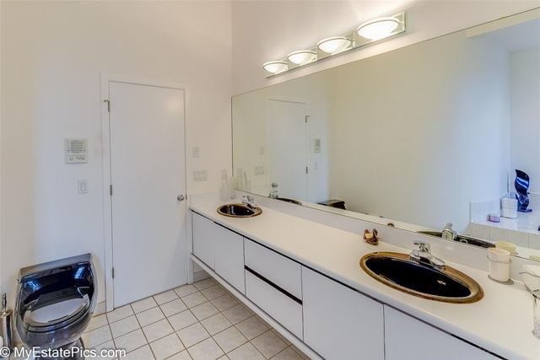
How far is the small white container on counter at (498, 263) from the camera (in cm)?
113.4
